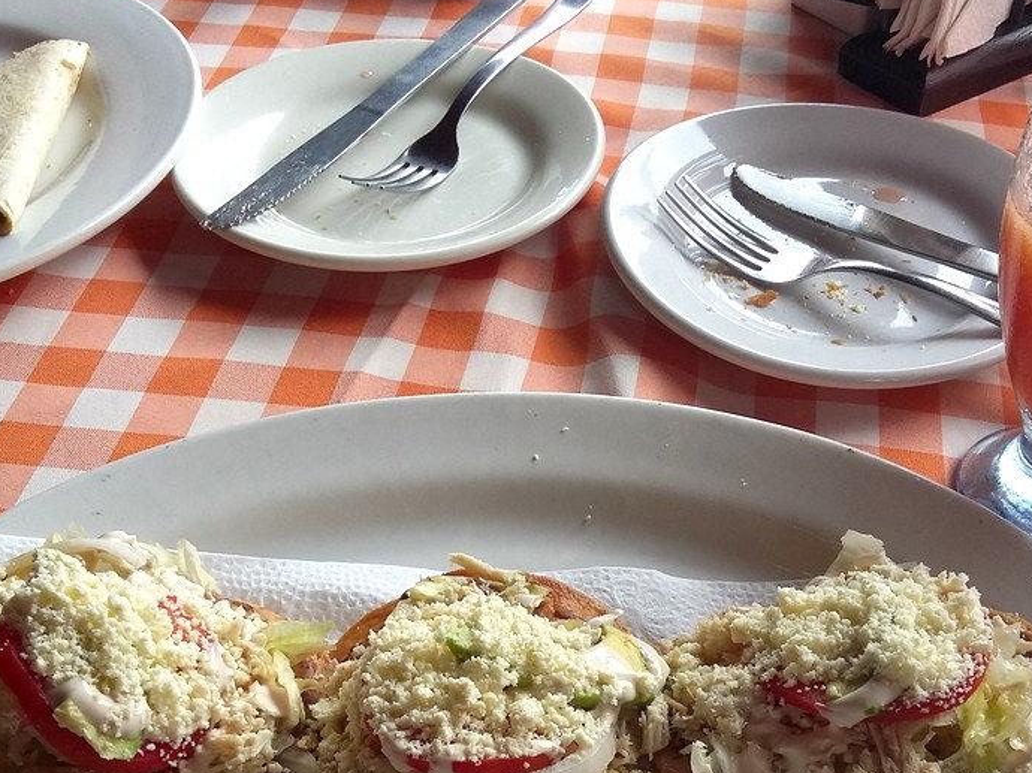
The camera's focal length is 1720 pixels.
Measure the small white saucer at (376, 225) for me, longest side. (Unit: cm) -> about 16.4cm
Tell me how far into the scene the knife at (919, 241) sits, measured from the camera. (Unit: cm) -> about 60.5cm
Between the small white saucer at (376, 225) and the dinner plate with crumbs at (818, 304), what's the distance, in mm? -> about 165mm
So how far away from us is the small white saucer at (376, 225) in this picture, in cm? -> about 63.6cm
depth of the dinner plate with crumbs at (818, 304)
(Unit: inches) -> about 23.7in
